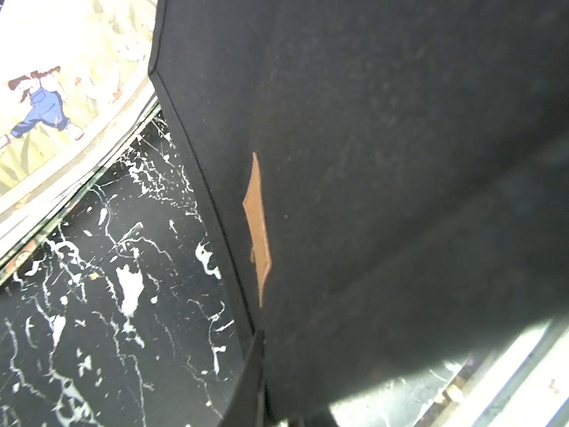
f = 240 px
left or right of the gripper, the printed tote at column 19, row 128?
Left

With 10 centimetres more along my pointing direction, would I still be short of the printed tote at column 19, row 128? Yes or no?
Yes

